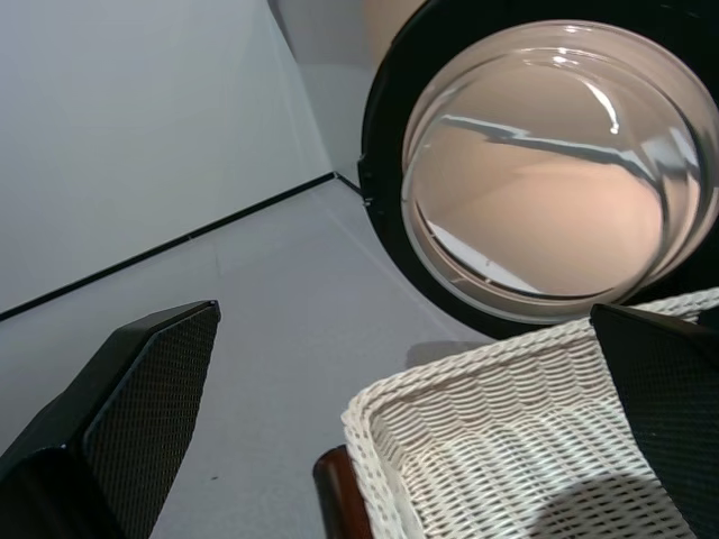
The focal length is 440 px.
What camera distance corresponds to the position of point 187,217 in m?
1.776

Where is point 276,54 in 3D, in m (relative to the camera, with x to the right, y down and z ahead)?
(-0.293, -0.805, 1.595)

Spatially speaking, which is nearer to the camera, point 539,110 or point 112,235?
point 539,110

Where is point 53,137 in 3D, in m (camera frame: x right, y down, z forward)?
(-1.023, -0.462, 1.462)

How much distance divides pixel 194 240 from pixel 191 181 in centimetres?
23.3

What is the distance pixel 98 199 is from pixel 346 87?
3.368 feet

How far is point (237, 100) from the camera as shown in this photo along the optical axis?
1.623m

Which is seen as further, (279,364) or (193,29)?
(193,29)

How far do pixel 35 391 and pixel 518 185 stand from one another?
1.306m

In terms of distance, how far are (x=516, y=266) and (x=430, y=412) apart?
21.1 centimetres

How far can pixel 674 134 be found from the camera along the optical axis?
0.332 metres

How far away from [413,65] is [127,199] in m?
1.549

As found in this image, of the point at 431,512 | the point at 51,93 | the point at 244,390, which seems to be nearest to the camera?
the point at 431,512

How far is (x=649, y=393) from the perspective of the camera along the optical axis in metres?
0.087

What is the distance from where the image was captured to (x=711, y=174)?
0.337 m

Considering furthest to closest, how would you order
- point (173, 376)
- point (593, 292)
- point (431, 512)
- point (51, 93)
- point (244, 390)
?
point (51, 93) > point (244, 390) > point (593, 292) > point (431, 512) > point (173, 376)

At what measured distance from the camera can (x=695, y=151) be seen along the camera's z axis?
0.332 metres

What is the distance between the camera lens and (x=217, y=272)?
1.435m

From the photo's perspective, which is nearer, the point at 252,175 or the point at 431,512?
the point at 431,512

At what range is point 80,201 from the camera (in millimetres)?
1594

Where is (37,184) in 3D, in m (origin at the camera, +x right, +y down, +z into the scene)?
(-1.113, -0.314, 1.514)

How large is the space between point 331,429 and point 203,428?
27.3cm

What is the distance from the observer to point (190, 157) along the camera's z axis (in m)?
1.666
